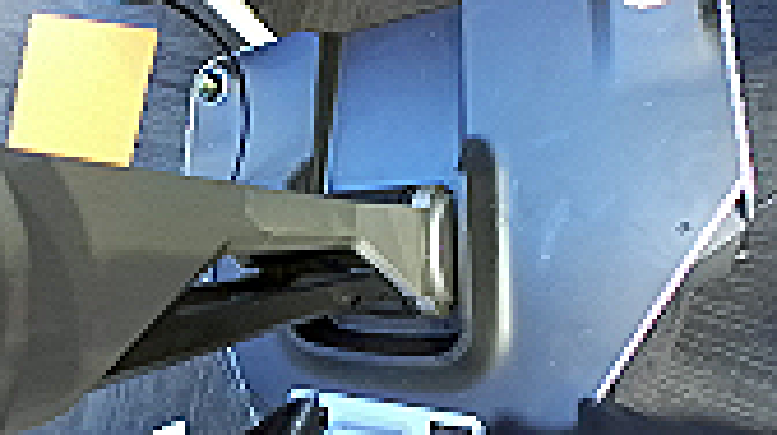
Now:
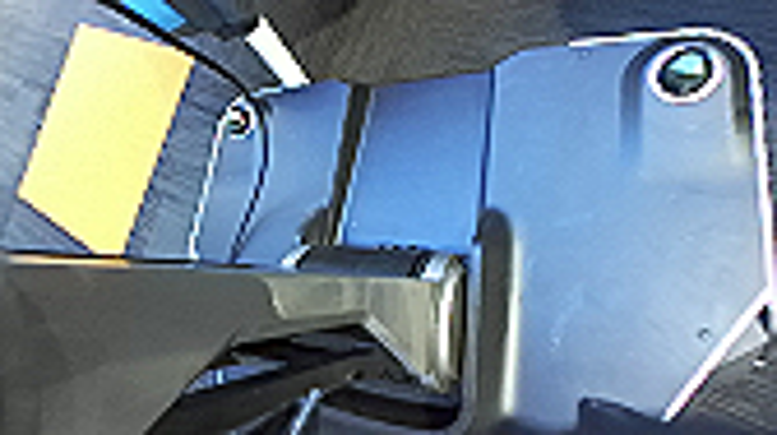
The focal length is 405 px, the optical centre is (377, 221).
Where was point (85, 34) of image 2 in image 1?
[39, 23]
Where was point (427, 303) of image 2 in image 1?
[417, 229]
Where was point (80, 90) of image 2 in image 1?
[45, 82]
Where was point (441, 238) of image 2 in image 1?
[426, 174]
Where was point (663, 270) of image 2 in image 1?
[642, 174]
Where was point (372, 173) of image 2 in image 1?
[352, 121]
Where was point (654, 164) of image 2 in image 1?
[627, 72]
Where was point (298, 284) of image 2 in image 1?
[283, 201]
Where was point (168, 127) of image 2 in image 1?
[141, 110]
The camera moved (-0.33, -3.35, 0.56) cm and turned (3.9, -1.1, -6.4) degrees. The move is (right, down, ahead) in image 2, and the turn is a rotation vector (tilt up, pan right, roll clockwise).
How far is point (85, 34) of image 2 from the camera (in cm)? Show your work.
Same point in image 1: (39, 23)
Lens distortion: small
With the camera's turn undone = (39, 23) rotated by (-3.9, 1.1, 6.4) degrees = (84, 25)
Disparity in y = 25 - 34 = -9 px, too small to triangulate
Depth ≈ 121.7 cm
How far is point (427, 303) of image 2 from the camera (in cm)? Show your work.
Same point in image 1: (417, 229)
Lens distortion: small
With the camera's turn undone = (417, 229) rotated by (-3.9, 1.1, 6.4) degrees = (422, 262)
Disparity in y = 262 - 303 = -41 px
Pixels from centre = 262 - 221 = 41 px
Depth = (focal length × move down - pixels from centre × move ahead) / disparity = (405 × (-3.35) - 41 × 0.56) / (-41) = (-1356.75 - 22.96) / (-41) = -1379.71 / (-41) = 33.7 cm
